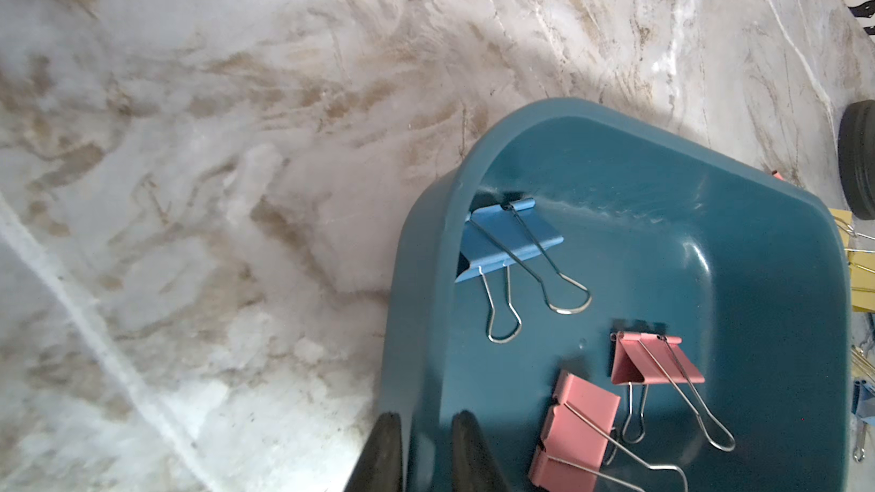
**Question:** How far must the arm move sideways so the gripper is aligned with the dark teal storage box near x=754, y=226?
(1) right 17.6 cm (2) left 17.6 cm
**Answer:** 1

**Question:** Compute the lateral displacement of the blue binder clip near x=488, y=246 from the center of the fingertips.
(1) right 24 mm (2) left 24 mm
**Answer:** 1

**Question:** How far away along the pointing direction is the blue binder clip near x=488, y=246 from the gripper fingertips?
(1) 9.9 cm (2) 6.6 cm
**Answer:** 2

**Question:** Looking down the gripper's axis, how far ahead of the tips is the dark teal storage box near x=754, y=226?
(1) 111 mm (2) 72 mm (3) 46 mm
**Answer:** 1

